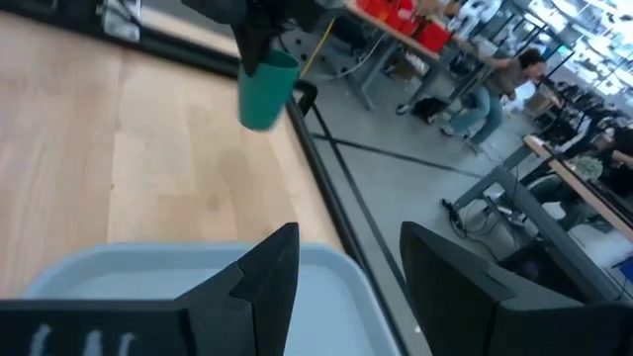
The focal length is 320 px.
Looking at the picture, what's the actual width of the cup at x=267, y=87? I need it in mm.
Roughly 68 millimeters.
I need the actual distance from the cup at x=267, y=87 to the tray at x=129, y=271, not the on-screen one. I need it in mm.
About 258 millimeters apart.
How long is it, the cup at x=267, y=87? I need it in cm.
It comes to about 11.2 centimeters.
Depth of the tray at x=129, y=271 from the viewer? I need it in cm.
Around 30.3 centimeters.
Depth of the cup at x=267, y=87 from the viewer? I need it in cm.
I'd say 40.8 centimeters.
